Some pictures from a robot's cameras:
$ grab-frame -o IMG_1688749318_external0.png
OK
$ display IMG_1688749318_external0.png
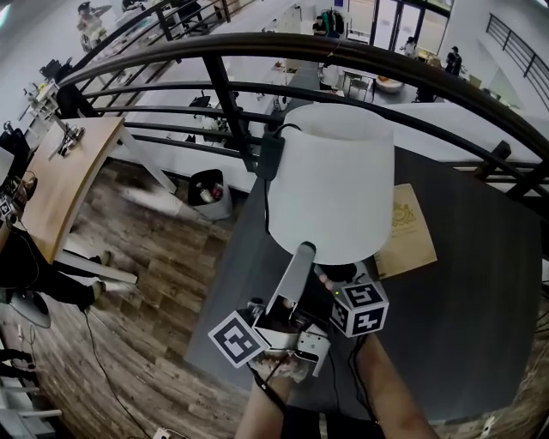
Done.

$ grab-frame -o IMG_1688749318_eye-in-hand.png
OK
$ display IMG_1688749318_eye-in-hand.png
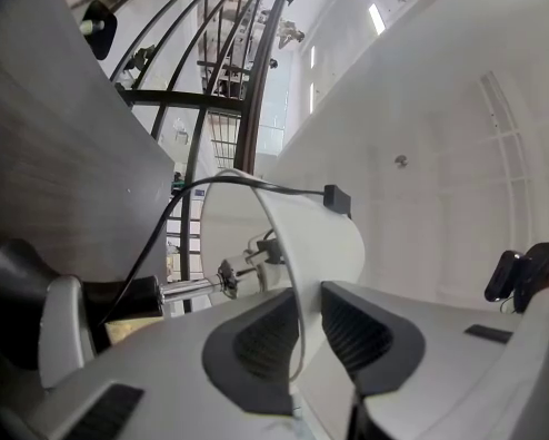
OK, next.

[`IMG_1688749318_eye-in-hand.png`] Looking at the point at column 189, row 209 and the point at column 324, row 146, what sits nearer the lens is the point at column 189, row 209.
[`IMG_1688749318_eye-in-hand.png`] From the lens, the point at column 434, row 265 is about 1.76 m away.
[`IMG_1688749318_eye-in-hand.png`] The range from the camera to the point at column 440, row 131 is 1.51 m.
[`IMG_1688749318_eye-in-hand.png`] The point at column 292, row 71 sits 4.54 m from the camera.
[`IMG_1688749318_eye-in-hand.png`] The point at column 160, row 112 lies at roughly 0.57 m from the camera.
